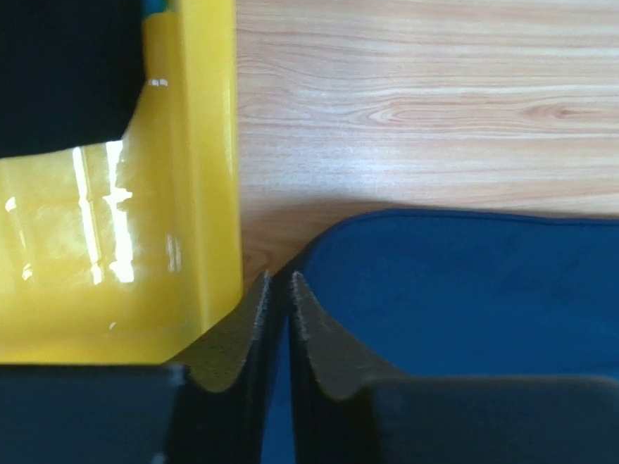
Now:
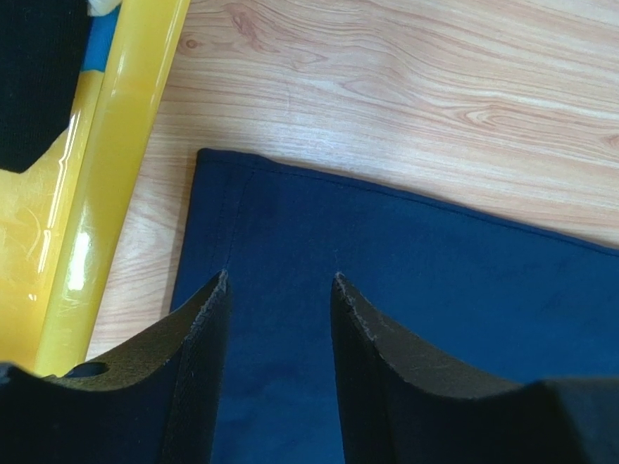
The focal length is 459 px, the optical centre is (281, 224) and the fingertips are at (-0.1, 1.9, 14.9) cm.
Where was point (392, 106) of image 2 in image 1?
[289, 123]
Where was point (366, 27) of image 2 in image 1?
[243, 53]
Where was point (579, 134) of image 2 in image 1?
[494, 113]
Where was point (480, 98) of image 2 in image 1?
[380, 98]
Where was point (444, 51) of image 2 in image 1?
[330, 61]
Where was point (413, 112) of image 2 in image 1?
[312, 124]
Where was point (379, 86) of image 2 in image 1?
[271, 107]
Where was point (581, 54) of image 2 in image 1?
[475, 36]
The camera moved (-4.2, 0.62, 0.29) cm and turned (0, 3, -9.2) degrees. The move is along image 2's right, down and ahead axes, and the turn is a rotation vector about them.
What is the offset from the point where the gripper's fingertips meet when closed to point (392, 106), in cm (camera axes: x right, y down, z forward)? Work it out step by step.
In image 1: (289, 123)
Lens distortion: small
Corrected for the turn = (289, 123) rotated by (0, -3, 9.2) degrees = (281, 124)
Shift in x = 281 − 392 = -111 px
Pixels from centre = 281 − 281 = 0 px
Depth = (focal length × move right − pixels from centre × move ahead) ÷ shift = (459 × (-4.2) − 0 × 0.29) ÷ (-111) = (-1927.8 − 0) ÷ (-111) = -1927.8 ÷ (-111) = 17.4 cm
Right of the camera = (x − centre x) × depth ÷ focal length = (392 − 281) × 17.4 ÷ 459 = 4.2 cm
Down from the camera = (y − centre y) × depth ÷ focal length = (106 − 224) × 17.4 ÷ 459 = -4.5 cm
From the fingertips = (right, down, depth) − fingertips = (4.2, -4.5, 17.4) − (-0.1, 1.9, 14.9) = (4.3, -6.4, 2.5) cm
Between the fingers? no
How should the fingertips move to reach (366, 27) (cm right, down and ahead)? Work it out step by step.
In image 1: (243, 53)
Lens distortion: small
Corrected for the turn = (243, 53) rotated by (0, -3, 9.2) degrees = (247, 46)
Shift in x = 247 − 366 = -119 px
Pixels from centre = 247 − 281 = -34 px
Depth = (focal length × move right − pixels from centre × move ahead) ÷ shift = (459 × (-4.2) − (-34) × 0.29) ÷ (-119) = (-1927.8 − (-9.86)) ÷ (-119) = -1917.94 ÷ (-119) = 16.1 cm
Right of the camera = (x − centre x) × depth ÷ focal length = (366 − 281) × 16.1 ÷ 459 = 3.0 cm
Down from the camera = (y − centre y) × depth ÷ focal length = (27 − 224) × 16.1 ÷ 459 = -6.9 cm
From the fingertips = (right, down, depth) − fingertips = (3.0, -6.9, 16.1) − (-0.1, 1.9, 14.9) = (3.1, -8.8, 1.2) cm
Between the fingers? no
